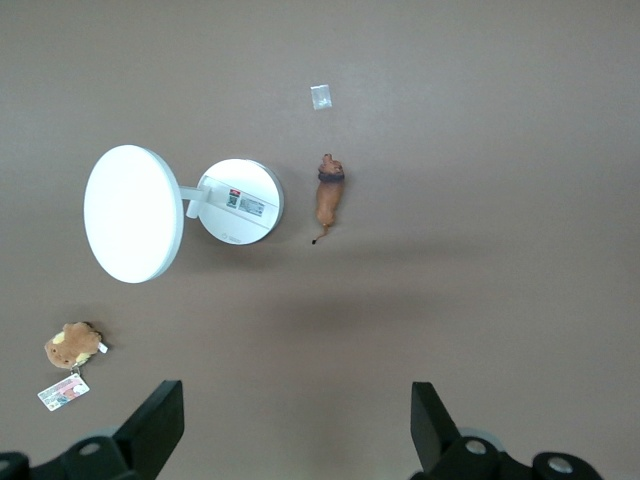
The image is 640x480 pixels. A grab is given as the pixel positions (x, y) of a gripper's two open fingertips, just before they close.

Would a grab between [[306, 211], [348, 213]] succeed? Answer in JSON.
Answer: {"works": true}

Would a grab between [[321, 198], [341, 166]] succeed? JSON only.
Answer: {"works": false, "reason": "too_narrow"}

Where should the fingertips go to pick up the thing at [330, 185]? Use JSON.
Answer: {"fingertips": [[311, 178], [349, 189]]}

